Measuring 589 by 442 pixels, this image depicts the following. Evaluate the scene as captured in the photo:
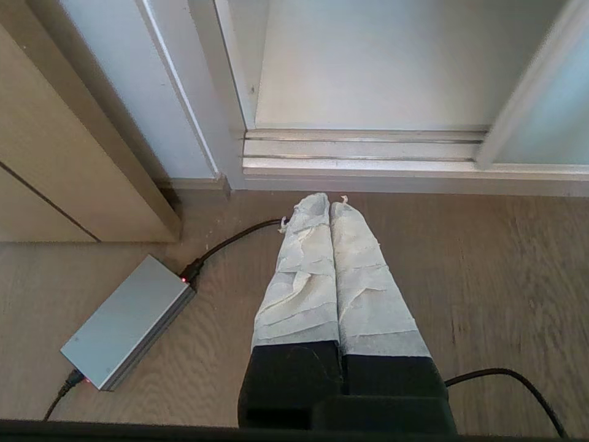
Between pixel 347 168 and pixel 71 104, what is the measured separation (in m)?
0.48

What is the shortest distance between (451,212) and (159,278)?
56.6 centimetres

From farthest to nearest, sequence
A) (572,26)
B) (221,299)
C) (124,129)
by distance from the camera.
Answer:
(221,299)
(124,129)
(572,26)

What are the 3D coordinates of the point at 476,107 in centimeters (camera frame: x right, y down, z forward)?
(36.4, -22.7, 80.3)

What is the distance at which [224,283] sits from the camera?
2.423 ft

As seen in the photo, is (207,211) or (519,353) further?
(207,211)

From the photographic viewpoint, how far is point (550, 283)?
72.2 centimetres

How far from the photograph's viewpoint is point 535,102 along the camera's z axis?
0.59 metres

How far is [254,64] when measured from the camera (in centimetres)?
78.9

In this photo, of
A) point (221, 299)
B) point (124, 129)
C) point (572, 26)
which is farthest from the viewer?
point (221, 299)

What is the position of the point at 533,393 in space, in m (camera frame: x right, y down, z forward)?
(0.386, 0.280, 0.642)

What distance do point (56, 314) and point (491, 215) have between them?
851mm

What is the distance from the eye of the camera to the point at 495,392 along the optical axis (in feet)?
2.12

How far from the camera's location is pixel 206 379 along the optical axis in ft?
2.18

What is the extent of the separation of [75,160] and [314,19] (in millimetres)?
669

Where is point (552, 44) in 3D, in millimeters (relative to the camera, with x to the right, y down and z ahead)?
(324, -222, 505)

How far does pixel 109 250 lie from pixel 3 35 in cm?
51.4

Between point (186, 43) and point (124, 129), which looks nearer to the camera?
point (186, 43)

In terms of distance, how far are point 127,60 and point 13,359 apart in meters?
0.57

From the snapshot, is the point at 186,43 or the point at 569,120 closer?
the point at 186,43

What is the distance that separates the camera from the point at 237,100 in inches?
28.91

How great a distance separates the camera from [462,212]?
78.8cm

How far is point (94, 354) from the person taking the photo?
0.64 m
